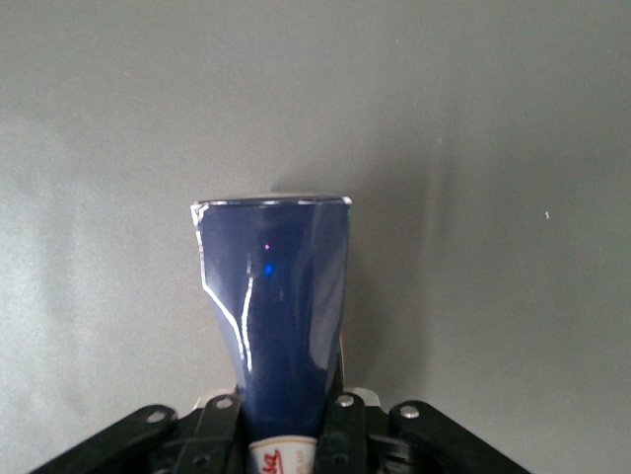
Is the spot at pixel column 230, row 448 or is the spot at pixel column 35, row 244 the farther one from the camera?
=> The spot at pixel column 35, row 244
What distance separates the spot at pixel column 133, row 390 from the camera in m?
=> 0.247 meters
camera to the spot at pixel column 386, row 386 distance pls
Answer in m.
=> 0.239 meters
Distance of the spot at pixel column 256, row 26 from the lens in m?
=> 0.218 meters
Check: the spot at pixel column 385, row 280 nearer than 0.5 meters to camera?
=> Yes
